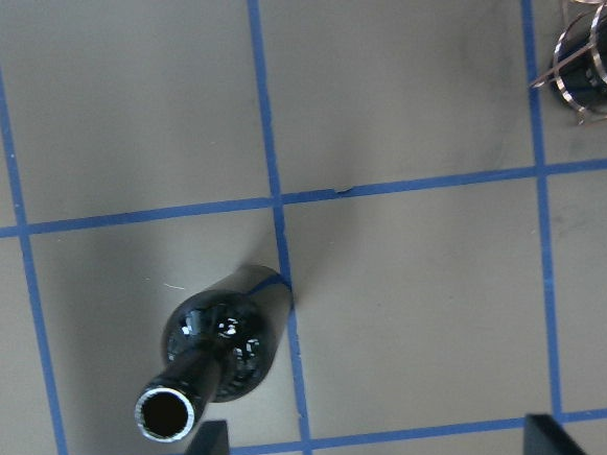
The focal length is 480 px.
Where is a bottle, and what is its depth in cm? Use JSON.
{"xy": [222, 334], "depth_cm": 28.7}
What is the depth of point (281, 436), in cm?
47.1
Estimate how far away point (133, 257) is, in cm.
45.4
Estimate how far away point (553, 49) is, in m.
0.434
